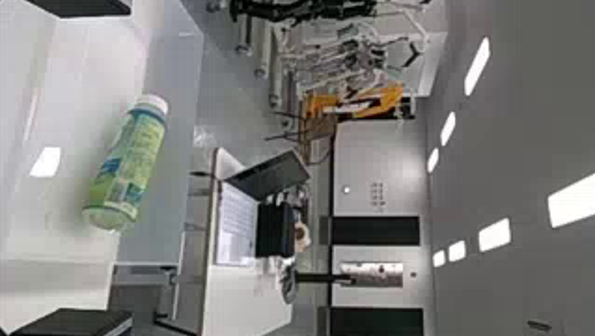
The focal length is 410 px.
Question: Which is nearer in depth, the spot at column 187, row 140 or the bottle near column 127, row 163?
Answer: bottle near column 127, row 163

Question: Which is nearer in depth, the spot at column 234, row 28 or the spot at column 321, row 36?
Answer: spot at column 234, row 28

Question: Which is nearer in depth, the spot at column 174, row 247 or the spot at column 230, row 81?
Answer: spot at column 174, row 247

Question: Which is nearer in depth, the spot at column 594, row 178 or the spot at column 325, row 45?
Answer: spot at column 594, row 178

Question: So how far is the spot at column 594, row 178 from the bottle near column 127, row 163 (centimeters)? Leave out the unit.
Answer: 315

